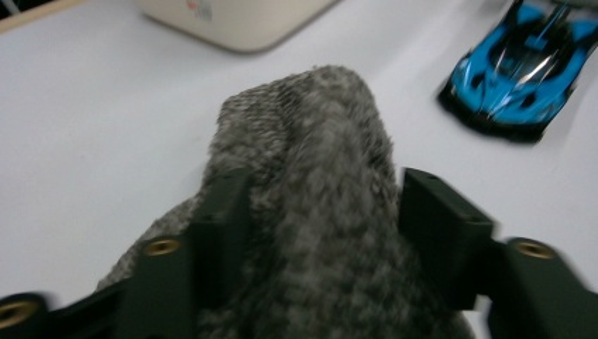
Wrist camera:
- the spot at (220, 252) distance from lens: 67 mm
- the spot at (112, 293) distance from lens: 61 mm
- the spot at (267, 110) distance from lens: 130 mm
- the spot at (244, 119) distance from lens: 132 mm
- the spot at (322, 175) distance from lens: 77 mm
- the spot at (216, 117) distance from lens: 212 mm
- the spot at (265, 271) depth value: 75 mm
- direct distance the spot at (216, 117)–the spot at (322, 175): 153 mm
